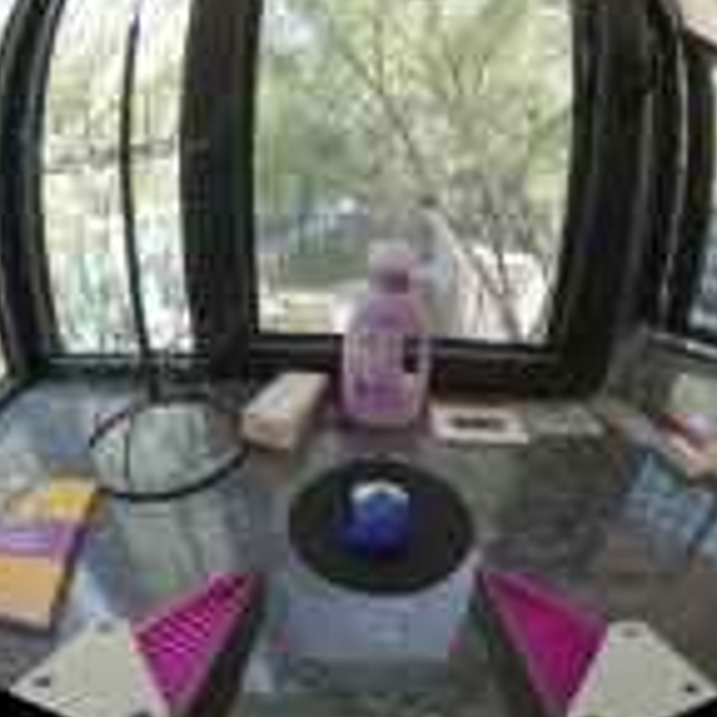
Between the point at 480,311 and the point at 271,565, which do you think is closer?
the point at 271,565

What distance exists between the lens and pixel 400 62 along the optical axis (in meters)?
0.572

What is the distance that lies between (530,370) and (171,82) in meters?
0.817

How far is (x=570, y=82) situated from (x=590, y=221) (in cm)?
26.6

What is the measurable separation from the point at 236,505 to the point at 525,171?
67.3 cm

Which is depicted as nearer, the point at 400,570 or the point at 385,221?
the point at 400,570

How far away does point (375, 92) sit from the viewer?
0.598 metres

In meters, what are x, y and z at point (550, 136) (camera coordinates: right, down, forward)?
(0.317, -0.388, 0.619)

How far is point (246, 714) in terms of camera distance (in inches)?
10.01

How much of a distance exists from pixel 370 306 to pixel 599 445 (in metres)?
0.435

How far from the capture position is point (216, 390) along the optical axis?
752 mm

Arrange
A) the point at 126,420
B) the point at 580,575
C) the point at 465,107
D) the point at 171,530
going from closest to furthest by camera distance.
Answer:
the point at 580,575, the point at 171,530, the point at 465,107, the point at 126,420

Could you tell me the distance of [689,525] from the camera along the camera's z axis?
446 mm

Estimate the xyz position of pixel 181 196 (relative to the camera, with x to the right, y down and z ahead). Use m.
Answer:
(-0.281, -0.266, 0.625)

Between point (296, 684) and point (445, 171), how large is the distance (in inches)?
28.06

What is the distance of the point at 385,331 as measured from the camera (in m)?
0.603

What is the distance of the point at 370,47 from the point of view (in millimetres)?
561

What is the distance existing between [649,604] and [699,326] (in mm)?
1229

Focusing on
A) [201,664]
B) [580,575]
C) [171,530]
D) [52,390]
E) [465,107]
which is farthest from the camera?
[52,390]

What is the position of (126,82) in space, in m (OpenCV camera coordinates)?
(-0.266, -0.332, 0.368)

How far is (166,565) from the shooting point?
0.400 meters

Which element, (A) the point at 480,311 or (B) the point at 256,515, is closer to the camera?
(B) the point at 256,515

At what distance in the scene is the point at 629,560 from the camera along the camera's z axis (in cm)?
40.6
